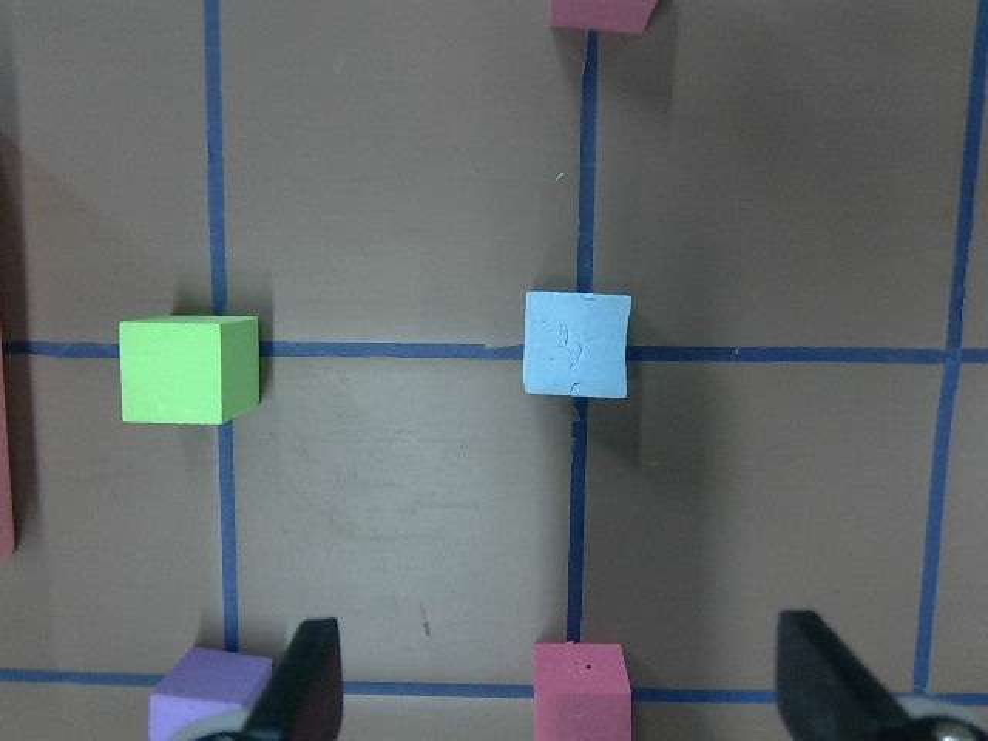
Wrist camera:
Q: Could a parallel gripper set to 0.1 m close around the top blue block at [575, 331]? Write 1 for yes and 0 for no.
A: 1
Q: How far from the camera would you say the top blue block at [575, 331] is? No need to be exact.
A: Approximately 41 cm
